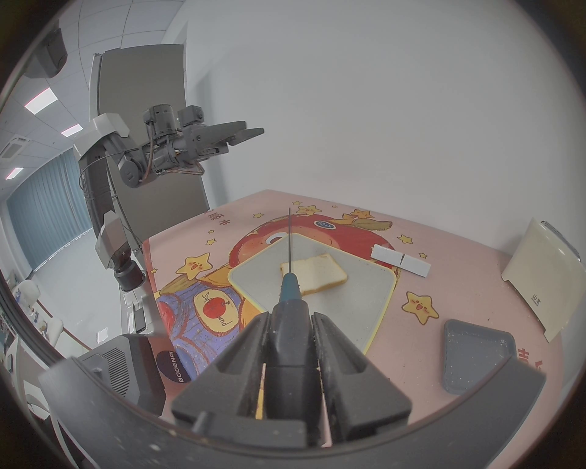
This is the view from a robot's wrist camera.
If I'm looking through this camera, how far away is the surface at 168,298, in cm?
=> 23.3 cm.
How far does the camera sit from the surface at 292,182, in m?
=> 0.665 m.
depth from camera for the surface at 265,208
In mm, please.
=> 565 mm.
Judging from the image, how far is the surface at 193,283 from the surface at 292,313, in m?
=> 0.275 m.
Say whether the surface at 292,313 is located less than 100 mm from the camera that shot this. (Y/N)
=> Y.
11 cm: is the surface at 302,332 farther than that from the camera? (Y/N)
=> N.
